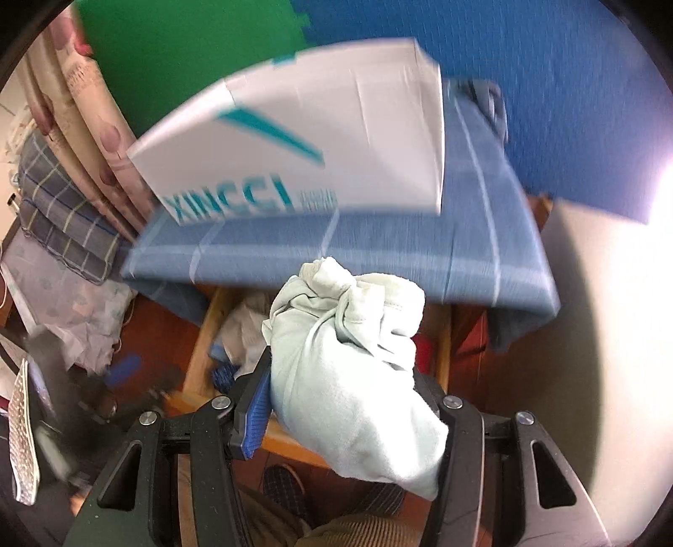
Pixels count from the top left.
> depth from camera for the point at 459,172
20.5 cm
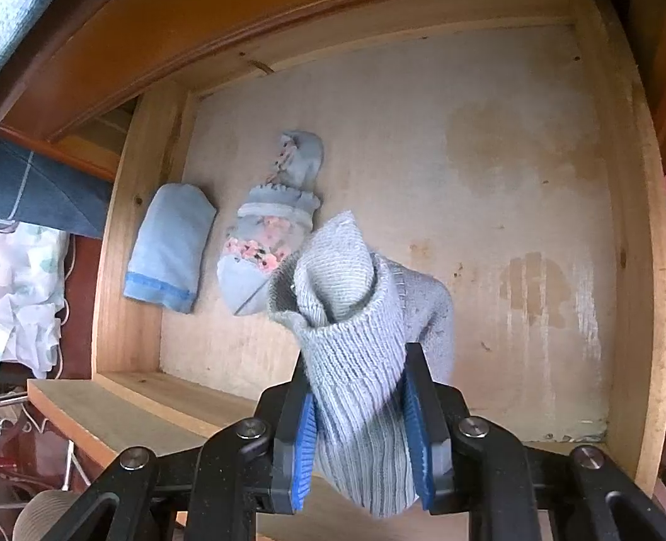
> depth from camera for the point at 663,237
10.7 cm
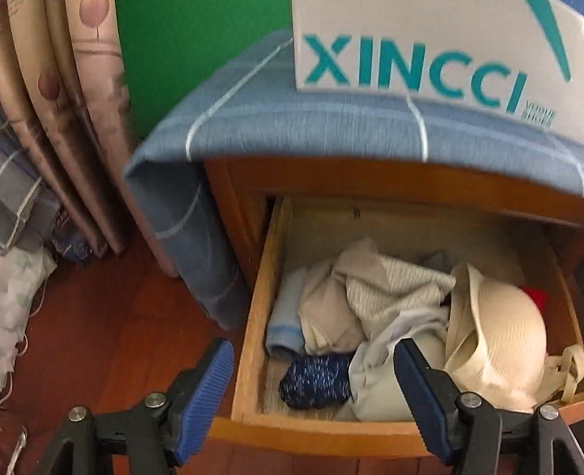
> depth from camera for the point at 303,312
25.1 cm
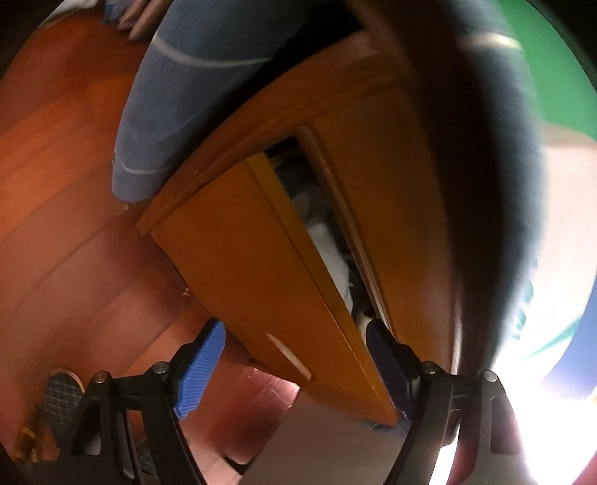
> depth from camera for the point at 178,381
6.9 cm
